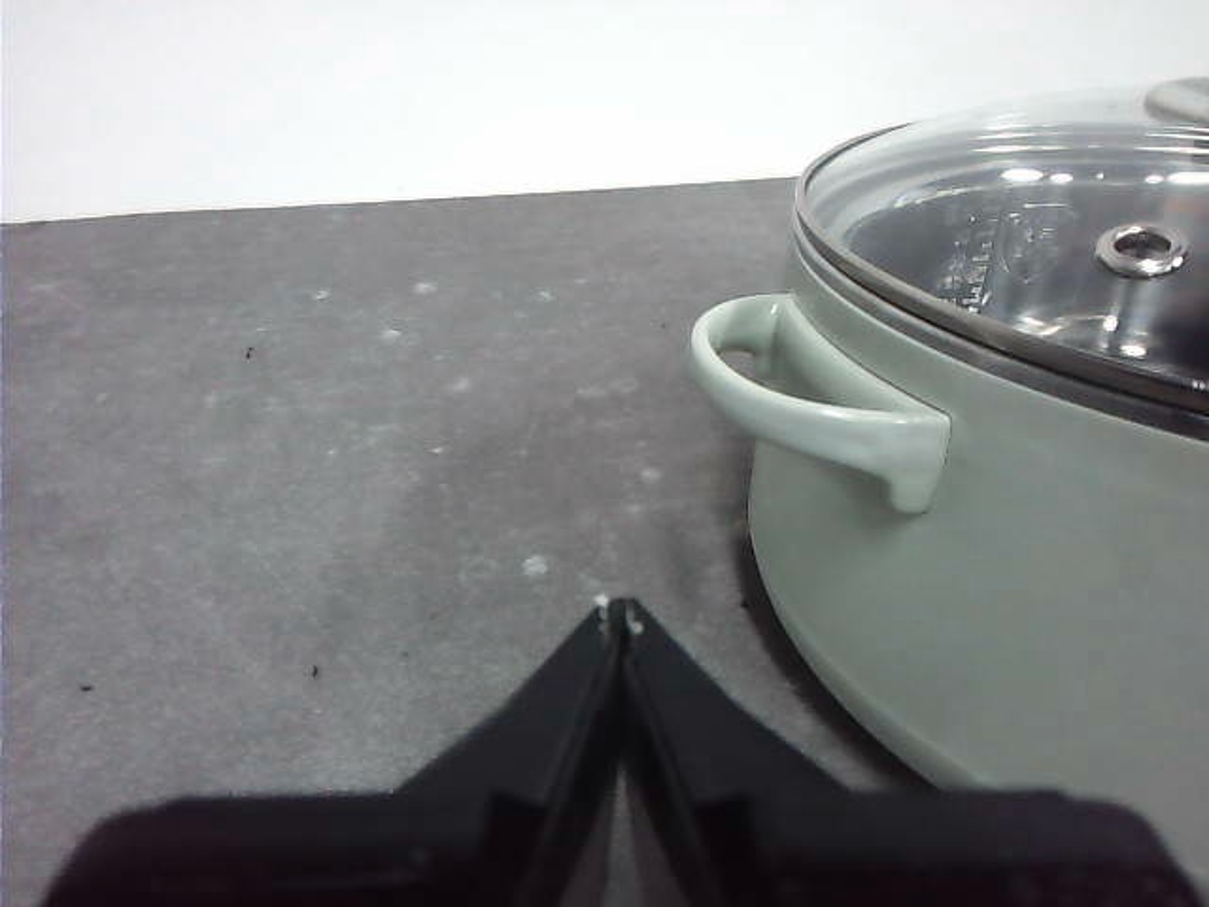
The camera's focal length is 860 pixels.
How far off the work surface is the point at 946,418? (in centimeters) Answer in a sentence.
It's 12.1 cm up.
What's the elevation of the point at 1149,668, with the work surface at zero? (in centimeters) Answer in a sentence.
It's 8.8 cm up.
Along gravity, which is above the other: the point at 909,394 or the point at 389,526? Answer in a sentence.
It's the point at 909,394.
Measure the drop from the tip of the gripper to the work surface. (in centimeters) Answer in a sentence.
The tips are 12.0 cm up.
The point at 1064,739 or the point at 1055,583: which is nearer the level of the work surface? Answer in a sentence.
The point at 1064,739 is lower.
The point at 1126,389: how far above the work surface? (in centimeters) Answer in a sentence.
Its height is 13.8 cm.
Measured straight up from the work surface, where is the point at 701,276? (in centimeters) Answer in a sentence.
Its height is 0.0 cm.
